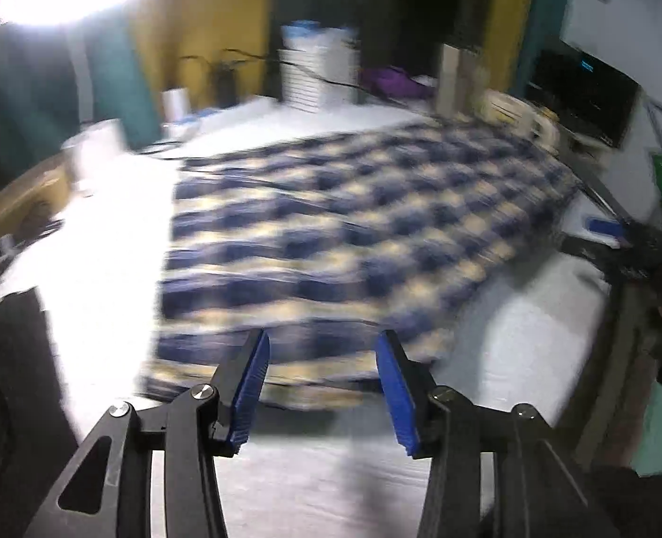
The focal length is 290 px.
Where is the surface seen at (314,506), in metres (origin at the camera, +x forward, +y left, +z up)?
(0.113, 0.008, -0.123)

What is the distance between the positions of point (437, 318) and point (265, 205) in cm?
16.8

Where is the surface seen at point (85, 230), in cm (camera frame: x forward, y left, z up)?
(23.7, 27.7, 4.3)

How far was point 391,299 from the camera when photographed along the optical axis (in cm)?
18.2

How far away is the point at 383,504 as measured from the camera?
0.114 meters

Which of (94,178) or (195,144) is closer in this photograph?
(94,178)

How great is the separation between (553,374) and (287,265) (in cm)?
21.8

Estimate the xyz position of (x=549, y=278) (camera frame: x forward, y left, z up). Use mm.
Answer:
(220, -210, -10)

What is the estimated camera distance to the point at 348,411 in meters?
0.151

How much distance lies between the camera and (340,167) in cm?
29.0

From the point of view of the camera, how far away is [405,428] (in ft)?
0.238

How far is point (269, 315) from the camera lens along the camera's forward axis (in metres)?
0.169

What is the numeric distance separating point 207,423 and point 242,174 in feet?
0.869

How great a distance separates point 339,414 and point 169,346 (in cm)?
10.7

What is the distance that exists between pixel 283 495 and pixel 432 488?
10.8cm

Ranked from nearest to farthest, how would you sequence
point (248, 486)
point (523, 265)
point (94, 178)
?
1. point (248, 486)
2. point (523, 265)
3. point (94, 178)

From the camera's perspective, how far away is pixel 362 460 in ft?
0.431

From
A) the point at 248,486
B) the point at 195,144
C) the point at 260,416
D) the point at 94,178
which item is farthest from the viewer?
the point at 195,144

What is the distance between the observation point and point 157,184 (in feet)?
0.970

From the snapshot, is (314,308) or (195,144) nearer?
(314,308)

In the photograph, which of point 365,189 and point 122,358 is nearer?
point 122,358

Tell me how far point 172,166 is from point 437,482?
407 mm

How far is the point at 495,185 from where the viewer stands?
26.9 centimetres
